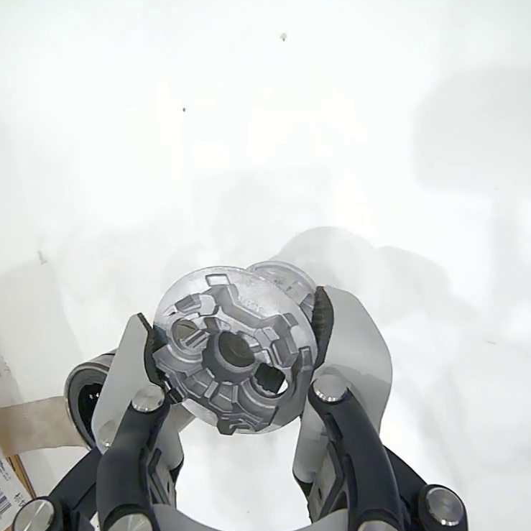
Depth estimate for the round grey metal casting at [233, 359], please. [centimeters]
10.8 cm
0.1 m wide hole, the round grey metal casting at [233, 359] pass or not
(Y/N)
Y
